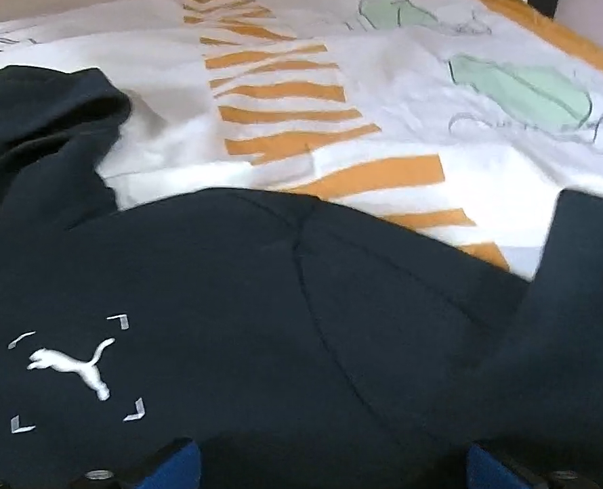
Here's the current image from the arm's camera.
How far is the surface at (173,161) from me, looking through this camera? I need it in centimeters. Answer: 25.9 cm.
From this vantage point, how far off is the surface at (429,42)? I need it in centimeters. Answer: 44.7 cm.
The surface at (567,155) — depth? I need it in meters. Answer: 0.290 m.
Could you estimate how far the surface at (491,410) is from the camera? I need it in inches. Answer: 5.3 in.
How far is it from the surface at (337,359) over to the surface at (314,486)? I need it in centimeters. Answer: 4.4 cm.
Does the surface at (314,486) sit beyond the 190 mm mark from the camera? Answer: No.
